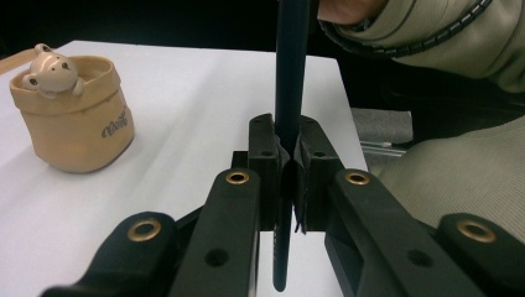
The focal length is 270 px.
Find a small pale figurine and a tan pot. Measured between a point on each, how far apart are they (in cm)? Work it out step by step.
Small pale figurine: at (51, 78), depth ≈ 18.4 cm
Tan pot: at (81, 128), depth ≈ 21.8 cm
Offset across the image ≈ 3.2 cm
Depth offset = 21.8 - 18.4 = 3.4 cm
Distance = √(offset across the image² + depth offset²) = √(3.2² + 3.4²) = 4.7 cm
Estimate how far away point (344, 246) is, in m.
0.076
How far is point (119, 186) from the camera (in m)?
0.232
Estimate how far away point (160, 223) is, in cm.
6.2
